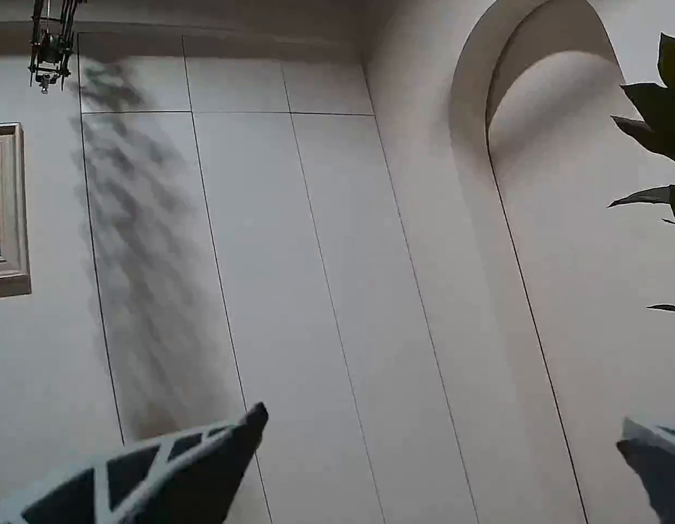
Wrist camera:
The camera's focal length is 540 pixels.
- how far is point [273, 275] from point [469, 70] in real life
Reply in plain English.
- Best guess: 1.09 m.
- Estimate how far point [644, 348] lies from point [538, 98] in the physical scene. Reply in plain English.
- approx 0.95 m
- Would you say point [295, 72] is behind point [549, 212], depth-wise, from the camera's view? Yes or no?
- Yes.
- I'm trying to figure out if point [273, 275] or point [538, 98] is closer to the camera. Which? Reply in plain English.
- Pretty sure it's point [538, 98].
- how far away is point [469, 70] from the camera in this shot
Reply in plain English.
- Estimated at 1.99 m.
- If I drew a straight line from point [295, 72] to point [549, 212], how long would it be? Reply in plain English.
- Estimated: 1.32 m.
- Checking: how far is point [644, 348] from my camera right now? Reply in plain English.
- Around 1.48 m.
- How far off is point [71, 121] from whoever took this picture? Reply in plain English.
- Roughly 2.03 m.
